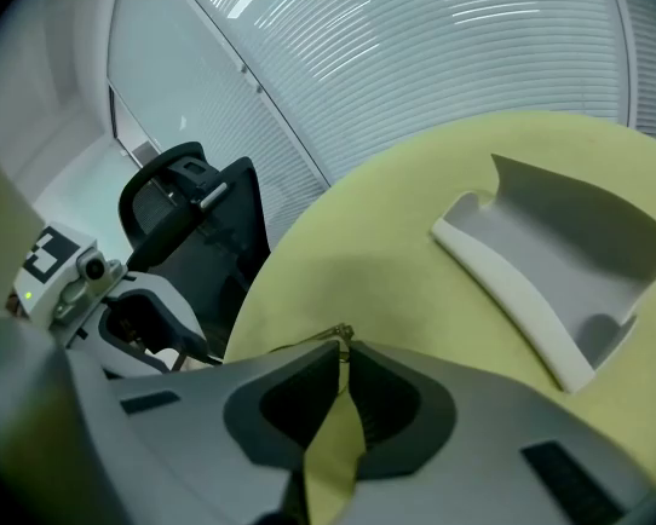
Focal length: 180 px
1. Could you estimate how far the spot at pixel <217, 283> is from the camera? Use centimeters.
Maybe 49.5 centimeters.
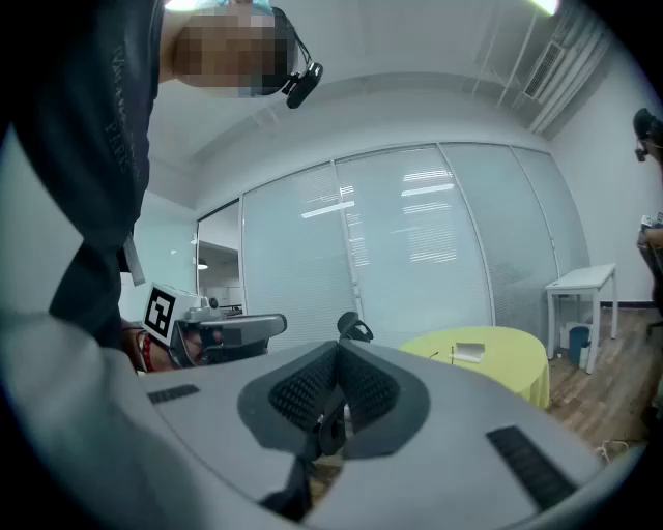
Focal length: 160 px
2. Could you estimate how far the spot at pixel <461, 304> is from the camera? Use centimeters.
Maybe 95.9 centimeters.
